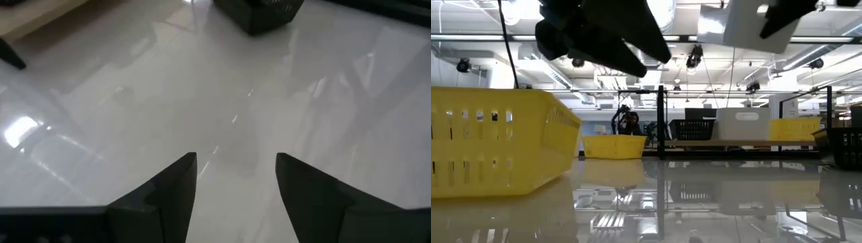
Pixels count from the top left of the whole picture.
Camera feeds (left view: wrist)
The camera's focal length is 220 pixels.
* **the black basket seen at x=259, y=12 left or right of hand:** Right.
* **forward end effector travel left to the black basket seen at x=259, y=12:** 25.1 centimetres.
